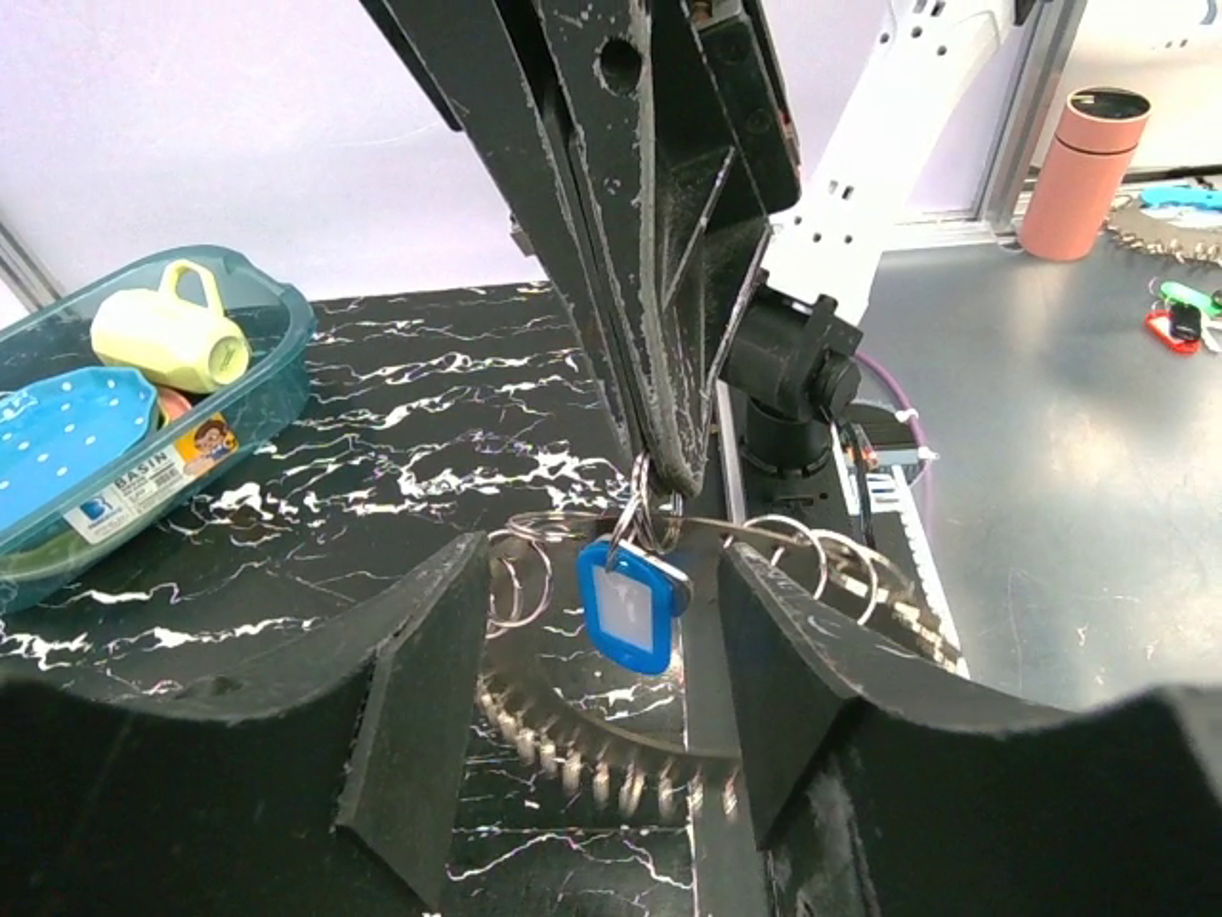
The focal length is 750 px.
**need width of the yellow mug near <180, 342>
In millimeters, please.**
98

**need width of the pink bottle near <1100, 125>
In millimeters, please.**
64

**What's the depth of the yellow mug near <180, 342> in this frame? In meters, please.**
0.629

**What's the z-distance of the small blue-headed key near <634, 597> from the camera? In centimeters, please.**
15.3

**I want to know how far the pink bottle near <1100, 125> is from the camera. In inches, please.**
23.5

